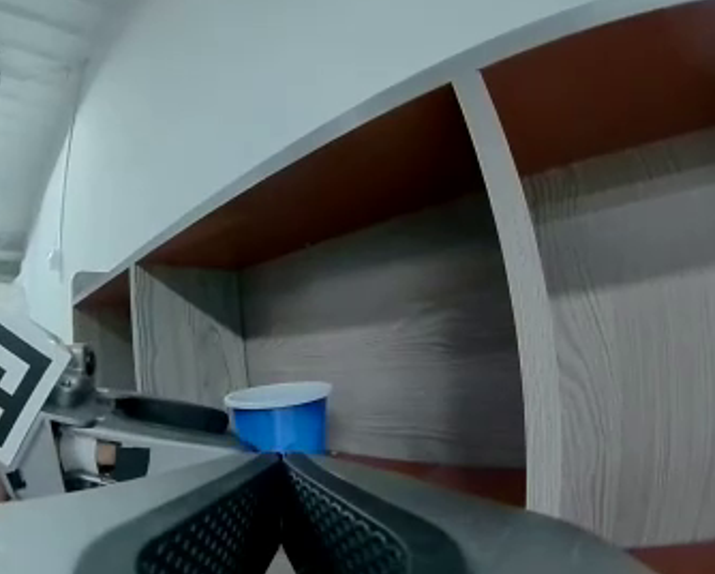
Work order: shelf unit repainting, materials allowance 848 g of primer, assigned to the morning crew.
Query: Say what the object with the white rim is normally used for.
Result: Holding drinks
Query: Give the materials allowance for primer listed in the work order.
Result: The primer allowance is 848 g.
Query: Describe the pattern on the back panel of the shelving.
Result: Grey wood grain
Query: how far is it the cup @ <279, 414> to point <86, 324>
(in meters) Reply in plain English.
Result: About 0.479 m.
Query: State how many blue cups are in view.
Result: There is one blue cup.
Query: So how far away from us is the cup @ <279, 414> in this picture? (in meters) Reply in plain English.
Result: Roughly 0.182 m from the viewpoint.
